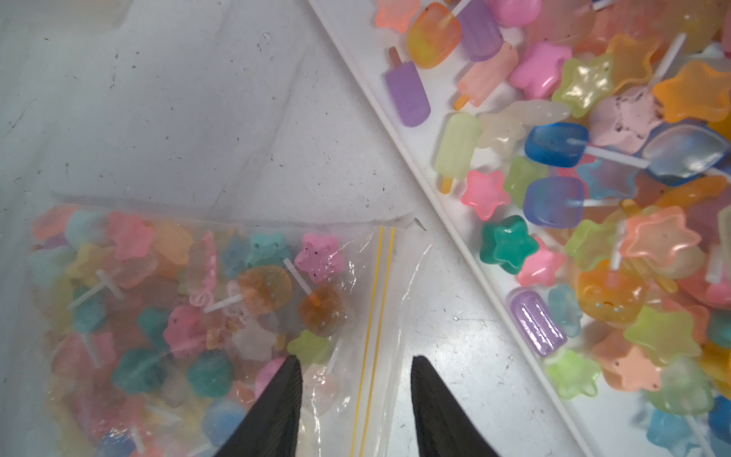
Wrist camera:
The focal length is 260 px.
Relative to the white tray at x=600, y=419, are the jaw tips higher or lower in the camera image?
Higher.
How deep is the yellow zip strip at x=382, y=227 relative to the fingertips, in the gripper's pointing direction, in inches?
2 inches.
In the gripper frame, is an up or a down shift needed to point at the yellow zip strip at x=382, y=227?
Up.
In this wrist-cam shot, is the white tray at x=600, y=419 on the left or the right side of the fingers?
Right.
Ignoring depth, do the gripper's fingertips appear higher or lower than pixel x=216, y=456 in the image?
Higher.
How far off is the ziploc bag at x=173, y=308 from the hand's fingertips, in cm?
10 centimeters.
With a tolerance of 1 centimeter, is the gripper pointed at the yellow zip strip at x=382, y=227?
No.
